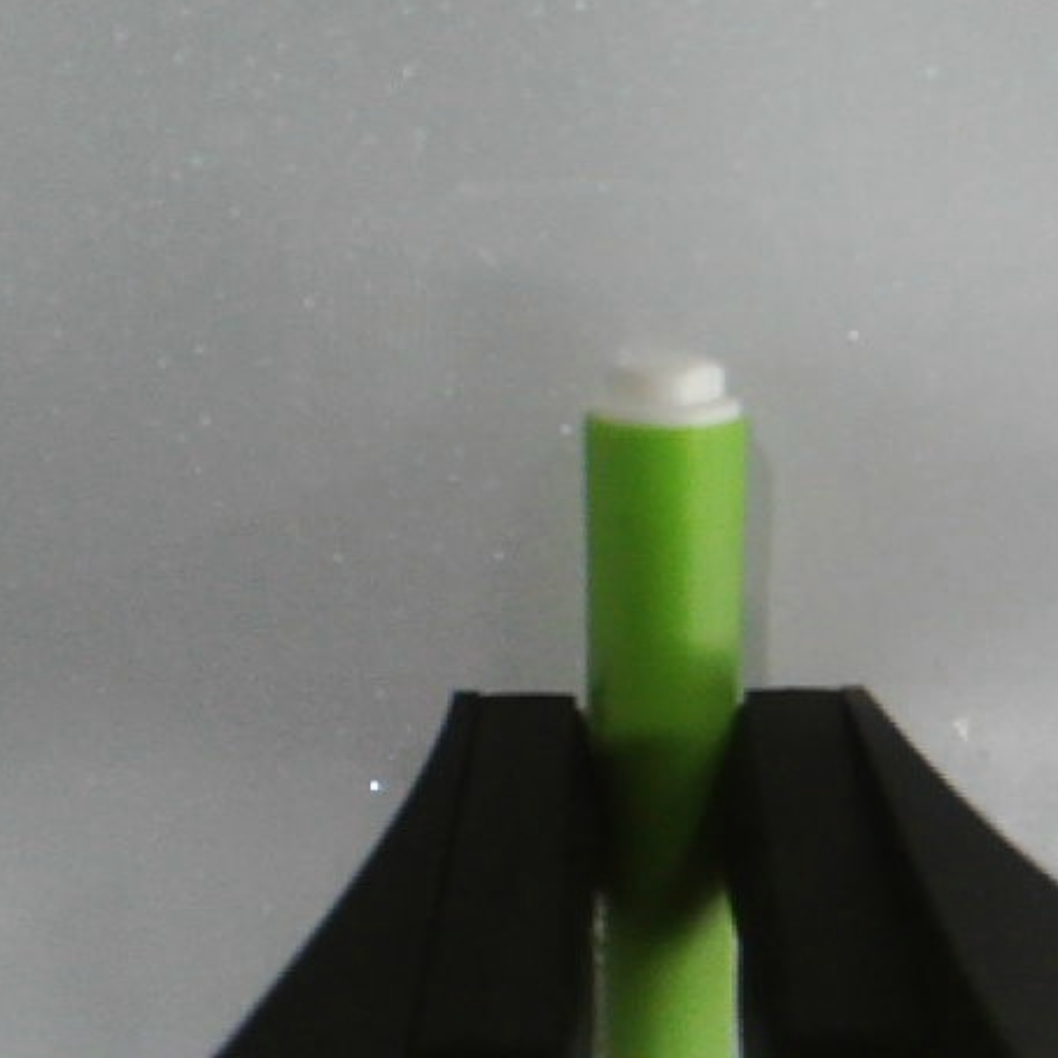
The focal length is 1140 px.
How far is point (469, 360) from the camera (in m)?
0.12
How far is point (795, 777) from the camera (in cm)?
9.7
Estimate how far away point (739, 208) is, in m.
0.11
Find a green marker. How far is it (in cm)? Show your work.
Location: (667, 439)
Opposite edges: (590, 706), (735, 706)
Size in pixels = 735 - 590 = 145 px
Physical size ≈ 1.3 cm
Depth = focal length × physical size / size in pixels = 1140 × 1.3 / 145 = 10.2 cm
